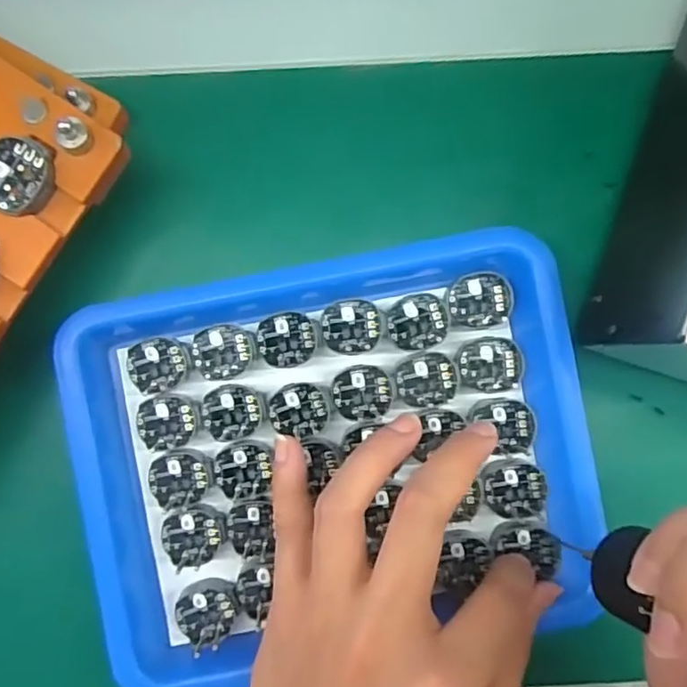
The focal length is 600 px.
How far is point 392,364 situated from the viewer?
0.27 meters

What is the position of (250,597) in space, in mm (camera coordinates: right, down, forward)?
(-41, 113, 260)

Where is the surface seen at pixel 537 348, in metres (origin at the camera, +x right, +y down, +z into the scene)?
(0.083, 0.002, 0.266)

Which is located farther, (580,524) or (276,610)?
(580,524)

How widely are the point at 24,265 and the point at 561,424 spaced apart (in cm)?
22.5

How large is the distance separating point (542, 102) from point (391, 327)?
0.13m

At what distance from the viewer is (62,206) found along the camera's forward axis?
0.22 m

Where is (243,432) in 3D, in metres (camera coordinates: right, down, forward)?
(-0.045, 0.040, 0.262)

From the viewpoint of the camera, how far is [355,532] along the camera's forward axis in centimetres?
21.2

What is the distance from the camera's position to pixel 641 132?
286mm

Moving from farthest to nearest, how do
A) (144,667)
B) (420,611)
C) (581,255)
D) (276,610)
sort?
(581,255) → (144,667) → (276,610) → (420,611)

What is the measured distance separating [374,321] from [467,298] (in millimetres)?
43

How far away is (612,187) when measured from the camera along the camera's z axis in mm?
288

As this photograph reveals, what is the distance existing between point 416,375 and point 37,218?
6.60 inches

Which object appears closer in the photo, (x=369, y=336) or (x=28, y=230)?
(x=28, y=230)

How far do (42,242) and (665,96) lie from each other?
0.28 meters

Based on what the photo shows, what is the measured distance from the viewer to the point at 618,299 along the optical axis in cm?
26.7

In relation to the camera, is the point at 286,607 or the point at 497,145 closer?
the point at 286,607

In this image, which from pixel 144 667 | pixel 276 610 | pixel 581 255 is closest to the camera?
pixel 276 610

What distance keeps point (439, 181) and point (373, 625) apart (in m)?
0.20

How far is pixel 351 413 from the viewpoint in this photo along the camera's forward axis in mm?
268

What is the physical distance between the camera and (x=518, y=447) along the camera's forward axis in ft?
0.90

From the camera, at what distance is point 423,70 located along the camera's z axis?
29.7 cm
